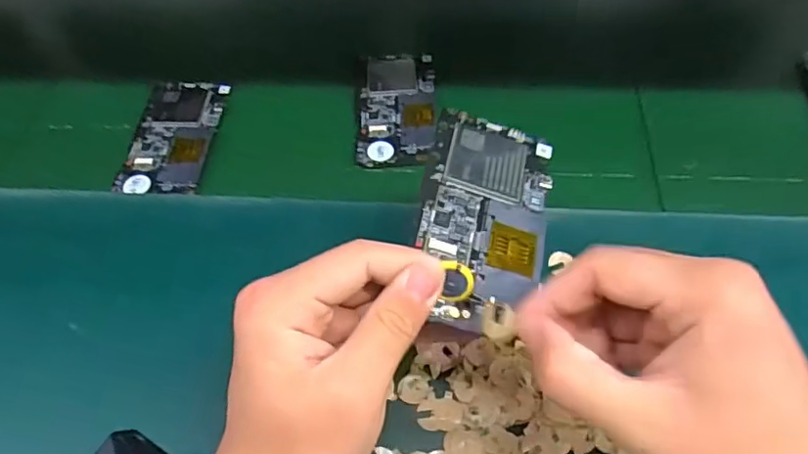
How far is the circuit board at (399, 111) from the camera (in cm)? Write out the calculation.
Opposite edges: (397, 55), (396, 166)
Actual size ≈ 9.0 cm
Apparent size = √((397 − 396)² + (166 − 55)²) = 111 px
Focal length ≈ 580 px
Distance from the camera = focal length × actual size / apparent size = 580 × 9.0 / 111 = 47.0 cm
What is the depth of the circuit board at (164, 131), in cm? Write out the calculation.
Opposite edges: (111, 189), (231, 87)
Actual size ≈ 12.7 cm
Apparent size = √((231 − 111)² + (189 − 87)²) = 157 px
Distance from the camera = focal length × actual size / apparent size = 580 × 12.7 / 157 = 46.9 cm
